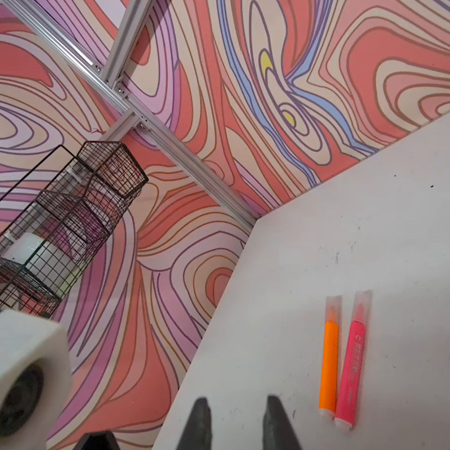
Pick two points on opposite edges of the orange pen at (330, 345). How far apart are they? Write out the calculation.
Actual span ≈ 13.2 cm
Edge pixels: (326, 416), (334, 296)
Apparent span = √((334 - 326)² + (416 - 296)²) = 120 px
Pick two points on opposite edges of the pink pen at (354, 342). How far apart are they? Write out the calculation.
Actual span ≈ 14.3 cm
Edge pixels: (343, 430), (362, 291)
Apparent span = √((362 - 343)² + (430 - 291)²) = 140 px
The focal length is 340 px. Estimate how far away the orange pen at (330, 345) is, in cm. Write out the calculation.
Depth = focal length · actual span / apparent span = 340 · 13.2 / 120 = 37.4 cm
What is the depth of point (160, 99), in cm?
72.7
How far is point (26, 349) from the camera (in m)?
0.10
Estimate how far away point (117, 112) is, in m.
0.78
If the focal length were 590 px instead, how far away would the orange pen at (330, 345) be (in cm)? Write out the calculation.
Depth = focal length · actual span / apparent span = 590 · 13.2 / 120 = 64.9 cm
